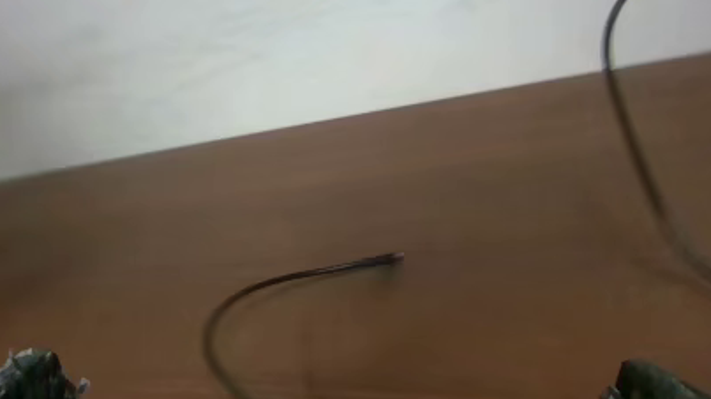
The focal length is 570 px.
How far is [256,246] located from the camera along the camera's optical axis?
49.1cm

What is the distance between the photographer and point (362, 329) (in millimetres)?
367

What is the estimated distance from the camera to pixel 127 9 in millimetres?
664

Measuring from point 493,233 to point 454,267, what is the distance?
42 millimetres

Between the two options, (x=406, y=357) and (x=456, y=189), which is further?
(x=456, y=189)

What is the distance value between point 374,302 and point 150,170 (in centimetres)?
44.8

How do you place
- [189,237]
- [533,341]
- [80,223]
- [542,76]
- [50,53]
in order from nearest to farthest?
[533,341] < [189,237] < [542,76] < [80,223] < [50,53]

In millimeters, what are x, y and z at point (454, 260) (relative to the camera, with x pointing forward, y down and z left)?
(397, 41, -68)

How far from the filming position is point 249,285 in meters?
0.45

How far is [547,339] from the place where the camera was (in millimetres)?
318

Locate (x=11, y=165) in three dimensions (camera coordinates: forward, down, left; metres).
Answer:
(0.866, -0.053, 0.532)

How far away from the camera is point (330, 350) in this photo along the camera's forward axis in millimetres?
360

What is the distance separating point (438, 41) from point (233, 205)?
0.886ft

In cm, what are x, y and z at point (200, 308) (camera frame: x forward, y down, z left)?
(43.8, 8.2, 11.9)

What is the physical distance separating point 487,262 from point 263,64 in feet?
1.28

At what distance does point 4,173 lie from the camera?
0.88 m

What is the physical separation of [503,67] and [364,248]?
27.4 centimetres

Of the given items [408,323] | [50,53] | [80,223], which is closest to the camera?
[408,323]

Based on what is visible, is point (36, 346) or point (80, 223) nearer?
point (36, 346)

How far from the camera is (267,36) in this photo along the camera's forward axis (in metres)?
0.64

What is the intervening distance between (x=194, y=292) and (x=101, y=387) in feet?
0.32

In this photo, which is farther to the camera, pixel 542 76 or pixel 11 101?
pixel 11 101

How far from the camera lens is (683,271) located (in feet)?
1.08
